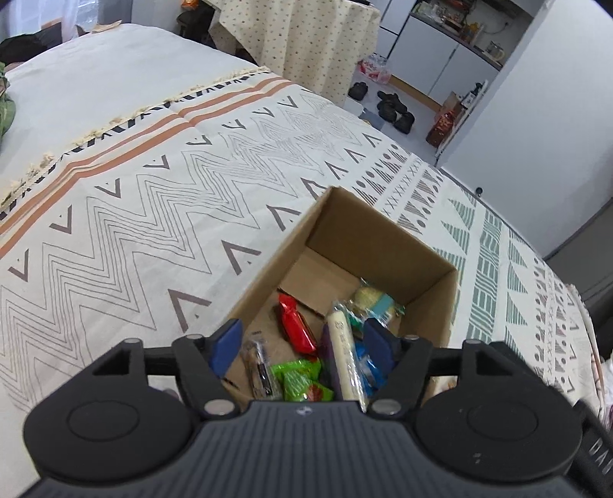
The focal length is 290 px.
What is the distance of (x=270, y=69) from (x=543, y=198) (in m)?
1.521

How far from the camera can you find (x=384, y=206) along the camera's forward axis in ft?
1.487

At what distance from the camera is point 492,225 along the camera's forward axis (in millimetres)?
530

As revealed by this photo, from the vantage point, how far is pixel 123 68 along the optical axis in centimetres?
47.8

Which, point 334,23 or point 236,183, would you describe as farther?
point 334,23

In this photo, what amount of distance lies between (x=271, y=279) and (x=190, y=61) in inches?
25.89

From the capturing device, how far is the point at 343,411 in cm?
5.8

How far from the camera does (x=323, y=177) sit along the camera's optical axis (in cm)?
43.7

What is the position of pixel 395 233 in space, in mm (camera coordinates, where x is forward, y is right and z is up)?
(265, 89, 21)

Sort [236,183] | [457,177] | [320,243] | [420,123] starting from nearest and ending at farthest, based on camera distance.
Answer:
[320,243], [236,183], [457,177], [420,123]

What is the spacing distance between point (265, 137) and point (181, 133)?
144 mm

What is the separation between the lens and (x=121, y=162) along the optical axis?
0.335 metres

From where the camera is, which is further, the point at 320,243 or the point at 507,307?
the point at 507,307

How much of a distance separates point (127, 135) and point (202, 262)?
0.280 metres

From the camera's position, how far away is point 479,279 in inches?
16.65

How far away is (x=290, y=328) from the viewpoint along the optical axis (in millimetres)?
256

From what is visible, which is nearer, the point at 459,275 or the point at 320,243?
the point at 320,243

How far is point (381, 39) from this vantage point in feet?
7.622

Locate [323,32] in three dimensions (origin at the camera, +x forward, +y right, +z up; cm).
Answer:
(60.8, 5.6, 61.4)

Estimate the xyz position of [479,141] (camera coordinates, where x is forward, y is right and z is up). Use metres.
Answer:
(1.215, 0.938, 0.605)

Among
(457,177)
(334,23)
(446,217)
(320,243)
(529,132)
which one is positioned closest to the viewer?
(320,243)

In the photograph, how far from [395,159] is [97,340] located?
0.586m

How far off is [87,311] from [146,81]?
0.514 meters
